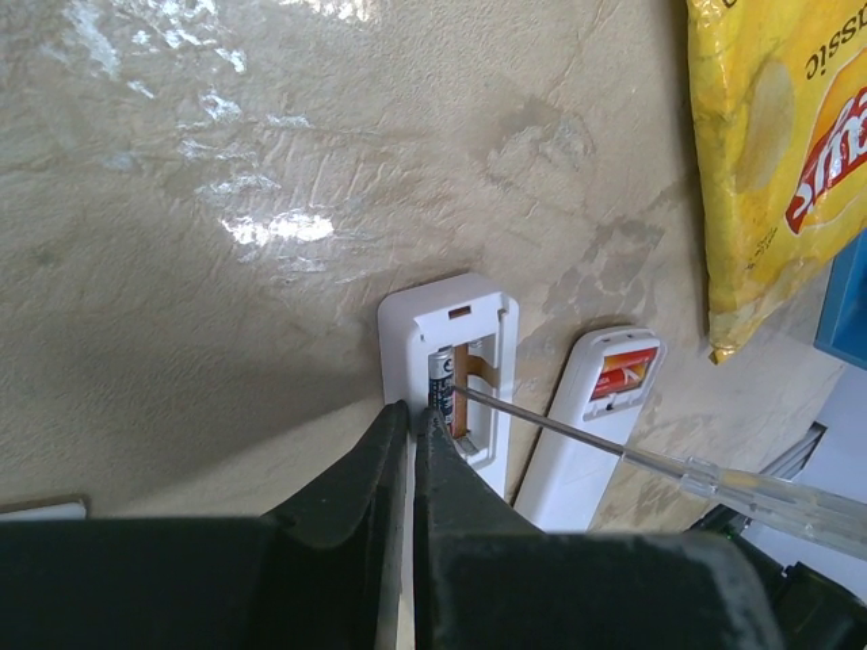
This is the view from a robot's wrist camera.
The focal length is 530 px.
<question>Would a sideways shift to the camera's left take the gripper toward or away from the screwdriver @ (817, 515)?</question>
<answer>Away from</answer>
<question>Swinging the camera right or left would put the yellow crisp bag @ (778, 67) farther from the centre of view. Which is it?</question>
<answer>Left</answer>
